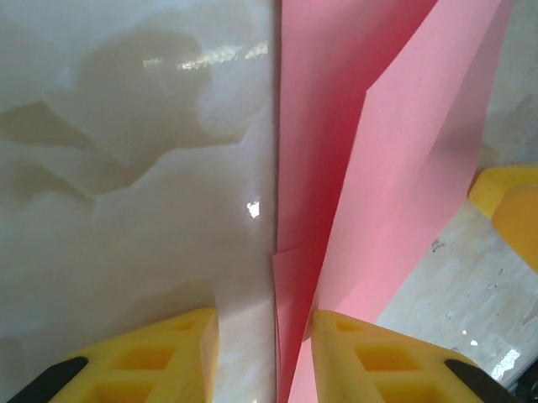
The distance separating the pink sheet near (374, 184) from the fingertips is 54 mm.
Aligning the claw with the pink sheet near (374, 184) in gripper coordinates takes 34 mm to the right and 32 mm up.
